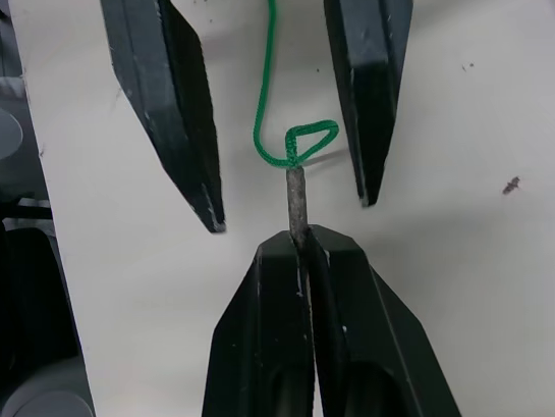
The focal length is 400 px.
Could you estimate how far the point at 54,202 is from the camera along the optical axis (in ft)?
0.509

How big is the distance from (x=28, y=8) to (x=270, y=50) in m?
0.117

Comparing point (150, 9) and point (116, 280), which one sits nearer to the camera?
point (150, 9)

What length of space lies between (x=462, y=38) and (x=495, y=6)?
1.8 centimetres

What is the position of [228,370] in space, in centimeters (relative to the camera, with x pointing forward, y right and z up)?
(6.0, -0.7, -2.5)

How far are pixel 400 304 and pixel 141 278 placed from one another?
10.2 centimetres

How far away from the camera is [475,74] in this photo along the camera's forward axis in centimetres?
14.1

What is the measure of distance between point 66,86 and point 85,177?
0.141 feet

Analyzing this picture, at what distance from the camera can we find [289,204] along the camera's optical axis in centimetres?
10.1

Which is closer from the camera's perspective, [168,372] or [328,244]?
[328,244]

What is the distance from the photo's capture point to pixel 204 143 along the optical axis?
93mm

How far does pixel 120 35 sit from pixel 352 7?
0.156 ft

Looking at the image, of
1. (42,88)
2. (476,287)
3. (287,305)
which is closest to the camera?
(287,305)

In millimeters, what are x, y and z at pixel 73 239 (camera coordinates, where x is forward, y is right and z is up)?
(151, -79, -12)

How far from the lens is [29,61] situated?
170 mm

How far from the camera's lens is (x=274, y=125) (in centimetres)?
14.7

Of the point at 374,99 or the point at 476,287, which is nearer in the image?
the point at 374,99

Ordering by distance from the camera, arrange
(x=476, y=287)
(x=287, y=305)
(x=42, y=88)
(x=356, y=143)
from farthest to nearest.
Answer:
(x=42, y=88)
(x=476, y=287)
(x=356, y=143)
(x=287, y=305)

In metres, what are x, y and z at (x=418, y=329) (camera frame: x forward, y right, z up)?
(0.068, 0.024, -0.021)

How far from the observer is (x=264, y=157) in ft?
0.470

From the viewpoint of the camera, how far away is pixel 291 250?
81mm

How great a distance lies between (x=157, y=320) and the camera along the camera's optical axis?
5.52 inches

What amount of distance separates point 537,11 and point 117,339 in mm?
191
